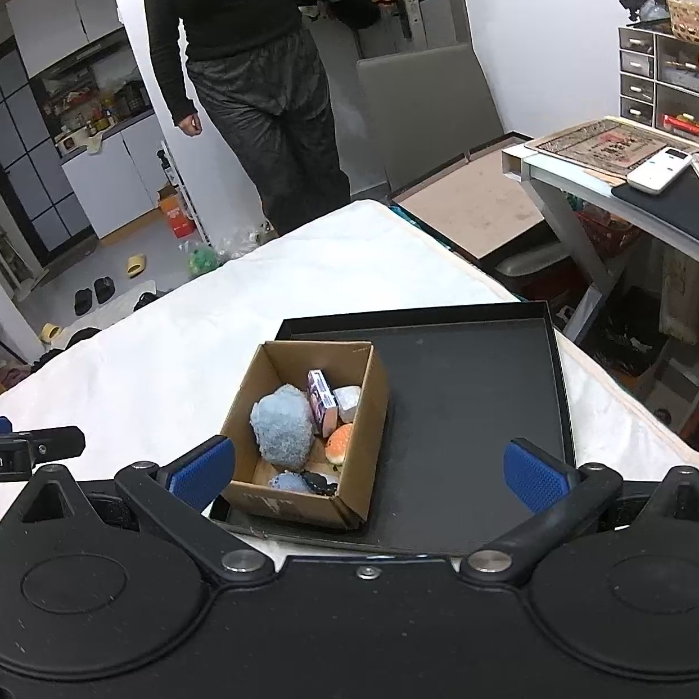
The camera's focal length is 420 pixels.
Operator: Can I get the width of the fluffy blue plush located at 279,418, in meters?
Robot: Close to 0.067 meters.
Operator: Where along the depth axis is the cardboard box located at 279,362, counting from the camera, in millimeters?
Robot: I'd say 543 millimeters.
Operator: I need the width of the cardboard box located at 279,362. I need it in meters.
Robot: My estimate is 0.175 meters.
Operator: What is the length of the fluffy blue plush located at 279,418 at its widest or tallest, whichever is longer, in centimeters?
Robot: Maybe 9.4 centimeters.
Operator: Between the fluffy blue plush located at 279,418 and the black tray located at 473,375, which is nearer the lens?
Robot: It's the fluffy blue plush.
